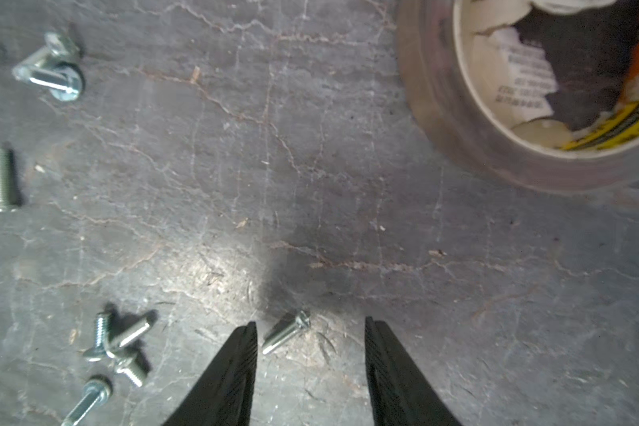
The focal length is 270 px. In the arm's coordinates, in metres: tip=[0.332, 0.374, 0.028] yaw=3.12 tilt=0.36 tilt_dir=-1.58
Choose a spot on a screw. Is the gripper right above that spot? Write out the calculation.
Screw: at (97, 391)
Where the gripper would land: (312, 321)
Offset right in the image ≈ -0.091 m
Offset up in the image ≈ -0.030 m
Image right, in the arm's axes = (cos(yaw), sin(yaw)) = (cos(3.12), sin(3.12)) = (-1.000, 0.022)
Image up, in the arm's axes = (-sin(yaw), cos(yaw)) = (-0.022, -1.000)
Move = offset right × image right + offset up × image up = -0.091 × (-1.000, 0.022) + (-0.030) × (-0.022, -1.000) = (0.092, 0.028) m
Target = tip + move = (0.332, 0.374) + (0.092, 0.028) = (0.424, 0.402) m
Distance to move = √(0.092² + 0.028²) = 0.096 m
Lined up (within 0.02 m)? 0.096 ≥ 0.02, so no
